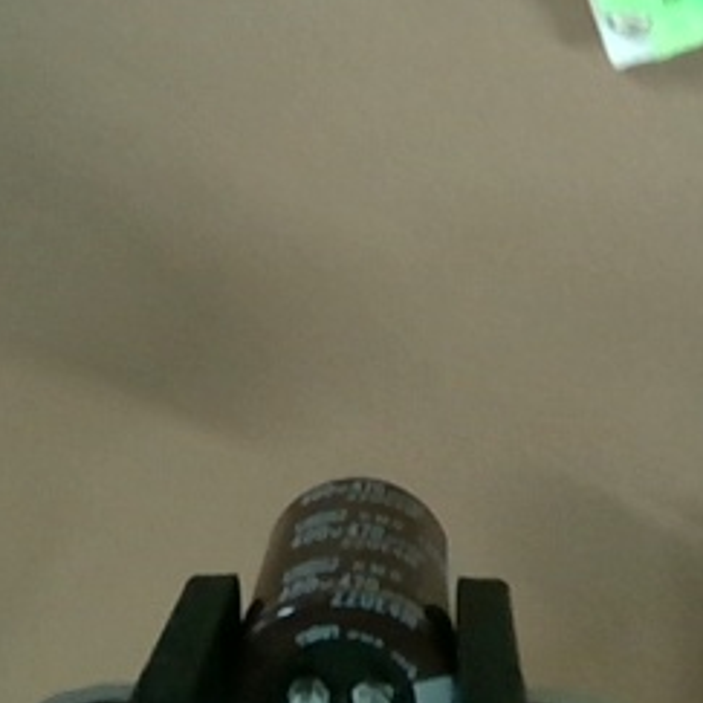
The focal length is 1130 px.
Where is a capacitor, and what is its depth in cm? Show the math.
Pixel: (357, 632)
Edges: (244, 640), (452, 640)
Apparent size = 452 - 244 = 208 px
Real size ≈ 2.7 cm
Depth = focal length × real size / apparent size = 1130 × 2.7 / 208 = 14.7 cm
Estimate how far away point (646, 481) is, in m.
0.246
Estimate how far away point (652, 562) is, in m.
0.251
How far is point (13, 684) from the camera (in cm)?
27.5
